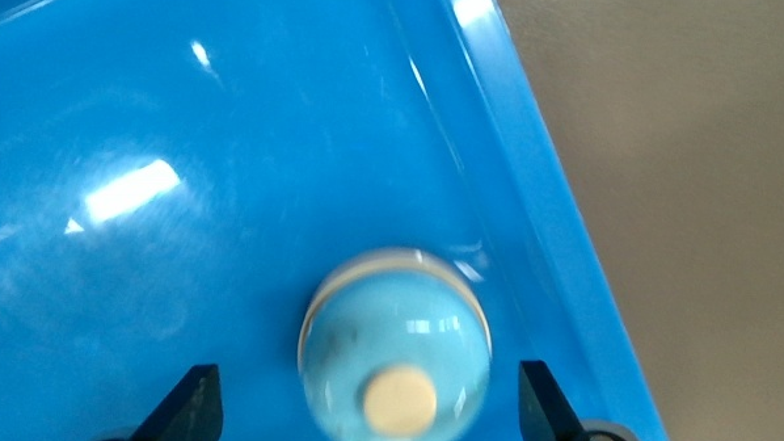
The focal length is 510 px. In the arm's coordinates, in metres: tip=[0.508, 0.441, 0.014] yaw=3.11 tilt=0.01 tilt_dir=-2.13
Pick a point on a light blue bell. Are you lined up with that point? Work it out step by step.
Light blue bell: pixel (393, 376)
Spot straight below the gripper: (369, 372)
Gap right in the picture ≈ 0.008 m
Gap up in the picture ≈ 0.008 m
Picture right, in the arm's axes = (cos(yaw), sin(yaw)) = (cos(3.11), sin(3.11)) = (-1.000, 0.032)
Picture up, in the arm's axes = (-sin(yaw), cos(yaw)) = (-0.032, -1.000)
Move = gap right × picture right + gap up × picture up = 0.008 × (-1.000, 0.032) + 0.008 × (-0.032, -1.000) = (-0.008, -0.008) m
Goal = tip + move = (0.508, 0.441) + (-0.008, -0.008) = (0.500, 0.433) m
Distance to move = √((-0.008)² + (-0.008)²) = 0.011 m
Lined up (within 0.02 m)? 0.011 < 0.02, so yes
